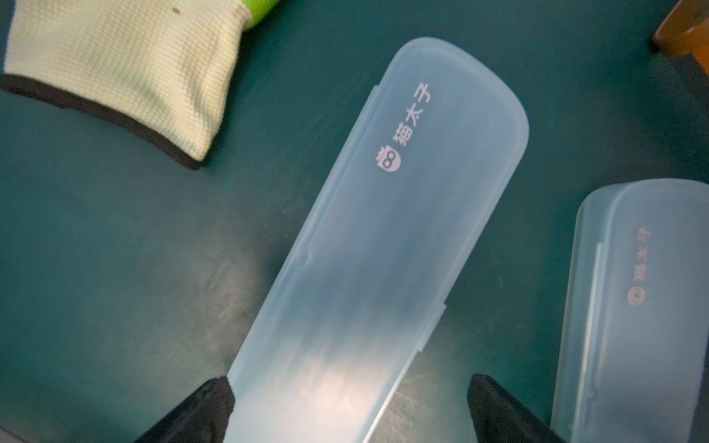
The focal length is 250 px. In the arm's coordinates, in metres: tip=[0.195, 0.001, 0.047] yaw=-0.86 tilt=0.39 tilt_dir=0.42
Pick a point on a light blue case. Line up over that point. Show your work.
Light blue case: pixel (384, 229)
Spot straight below the gripper: (343, 338)
Error right in the image ≈ 0.021 m
Error up in the image ≈ 0.052 m
Image right, in the arm's axes = (cos(yaw), sin(yaw)) = (cos(-0.86), sin(-0.86)) = (0.652, -0.758)
Image up, in the arm's axes = (-sin(yaw), cos(yaw)) = (0.758, 0.652)
Move = error right × image right + error up × image up = 0.021 × (0.652, -0.758) + 0.052 × (0.758, 0.652) = (0.053, 0.018) m
Goal = tip + move = (0.195, 0.001) + (0.053, 0.018) = (0.248, 0.019) m
Distance to move = √(0.053² + 0.018²) = 0.056 m
Lined up before the move (within 0.02 m)? 0.056 ≥ 0.02, so no
